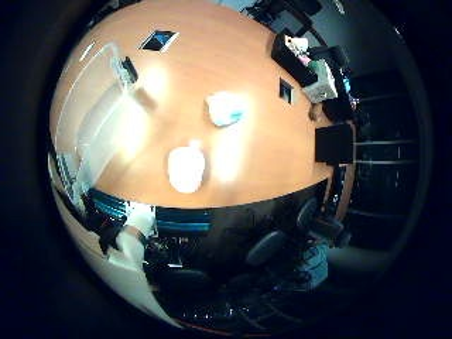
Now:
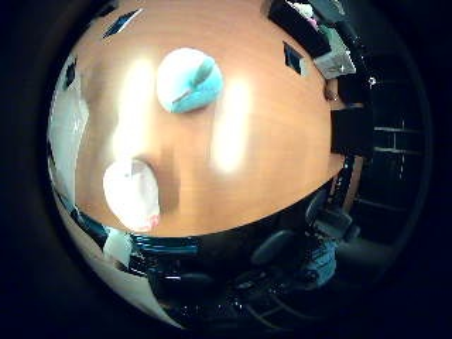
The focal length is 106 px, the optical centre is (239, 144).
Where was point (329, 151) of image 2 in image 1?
[314, 160]
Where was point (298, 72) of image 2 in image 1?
[288, 101]
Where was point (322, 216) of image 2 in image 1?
[314, 225]
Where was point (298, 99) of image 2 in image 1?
[286, 120]
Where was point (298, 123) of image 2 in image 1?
[285, 137]
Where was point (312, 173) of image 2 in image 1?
[297, 174]
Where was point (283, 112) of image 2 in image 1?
[274, 129]
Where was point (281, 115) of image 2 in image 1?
[273, 131]
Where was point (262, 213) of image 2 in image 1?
[259, 197]
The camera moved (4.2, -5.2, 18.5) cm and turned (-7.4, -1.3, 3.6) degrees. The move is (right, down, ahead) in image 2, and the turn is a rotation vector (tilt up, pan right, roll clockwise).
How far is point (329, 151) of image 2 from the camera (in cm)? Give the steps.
Match in image 1: (314, 160)
Lens distortion: too large to triangulate
Estimated depth ≈ 53.3 cm
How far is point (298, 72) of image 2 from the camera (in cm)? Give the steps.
Match in image 1: (288, 101)
Lens distortion: too large to triangulate
Estimated depth ≈ 36.3 cm
